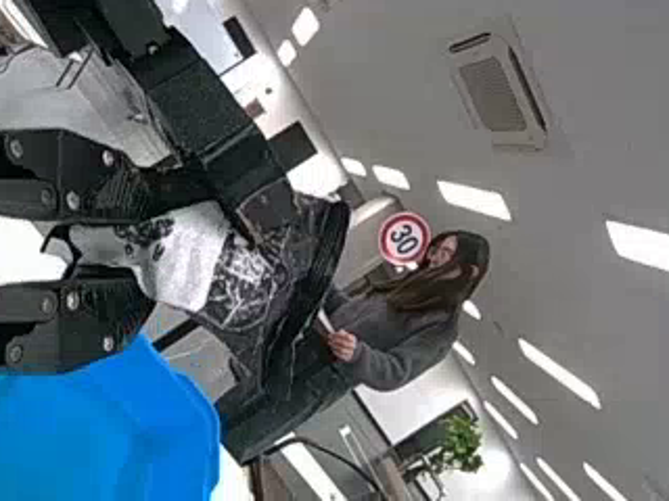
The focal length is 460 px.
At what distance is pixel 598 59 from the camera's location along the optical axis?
237.3 centimetres

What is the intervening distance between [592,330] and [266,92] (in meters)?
5.519

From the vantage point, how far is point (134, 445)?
48.3cm

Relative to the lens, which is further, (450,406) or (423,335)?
(450,406)

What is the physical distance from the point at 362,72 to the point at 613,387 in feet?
13.058

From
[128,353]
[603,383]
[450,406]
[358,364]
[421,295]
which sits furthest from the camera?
[450,406]

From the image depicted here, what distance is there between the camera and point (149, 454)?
0.487 m

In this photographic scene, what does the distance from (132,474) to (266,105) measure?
7233 mm

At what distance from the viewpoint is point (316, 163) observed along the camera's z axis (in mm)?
7847

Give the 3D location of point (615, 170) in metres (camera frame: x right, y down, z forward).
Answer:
(1.620, -0.467, 2.713)

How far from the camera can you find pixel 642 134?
2.413m

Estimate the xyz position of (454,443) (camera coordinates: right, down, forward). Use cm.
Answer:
(209.6, 339.8, 810.1)

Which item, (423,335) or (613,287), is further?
(613,287)

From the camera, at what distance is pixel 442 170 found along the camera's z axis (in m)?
4.787

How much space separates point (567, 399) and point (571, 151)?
344.8 centimetres

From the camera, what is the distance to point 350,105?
19.723 feet

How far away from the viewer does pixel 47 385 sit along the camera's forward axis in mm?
399

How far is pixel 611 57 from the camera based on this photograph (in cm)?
230.1

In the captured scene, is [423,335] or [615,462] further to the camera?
[615,462]

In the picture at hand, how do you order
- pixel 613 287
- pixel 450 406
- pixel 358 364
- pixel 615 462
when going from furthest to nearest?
pixel 450 406, pixel 615 462, pixel 613 287, pixel 358 364

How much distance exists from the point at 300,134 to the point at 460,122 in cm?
416.6

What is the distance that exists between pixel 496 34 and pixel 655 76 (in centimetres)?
102.0

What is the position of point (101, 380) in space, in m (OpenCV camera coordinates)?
(-0.249, 0.139, 0.467)
